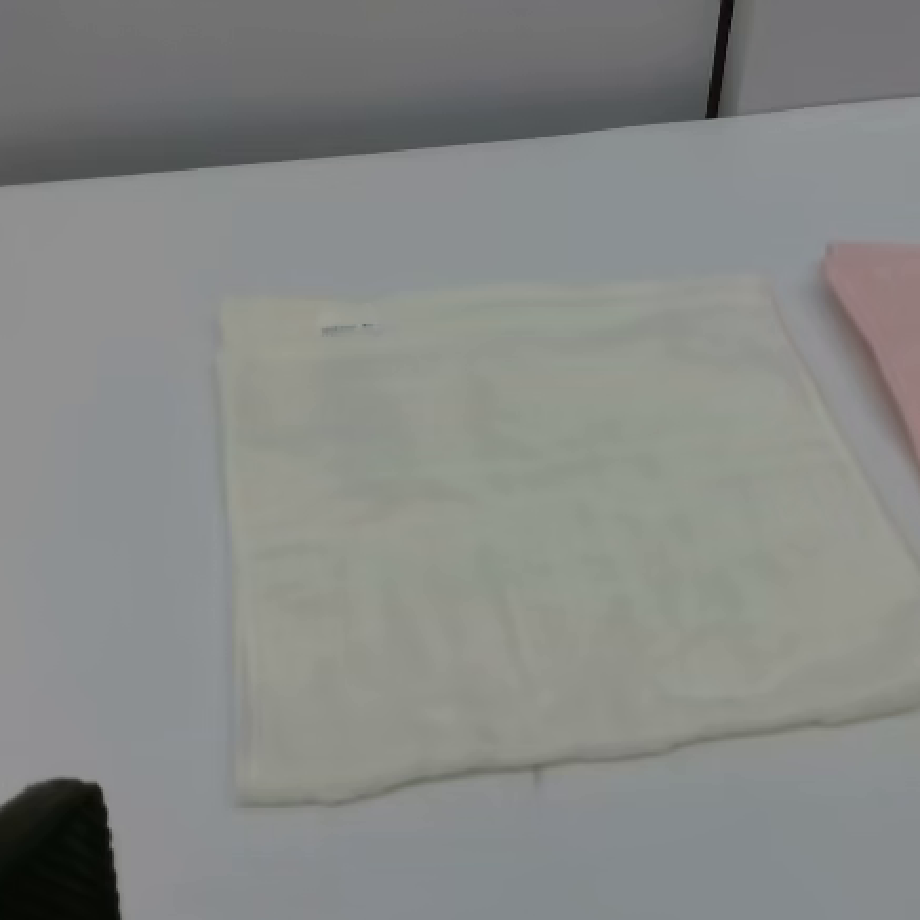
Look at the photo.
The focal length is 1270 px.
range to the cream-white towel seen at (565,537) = 48.5 cm.
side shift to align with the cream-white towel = Right by 1.9 cm.
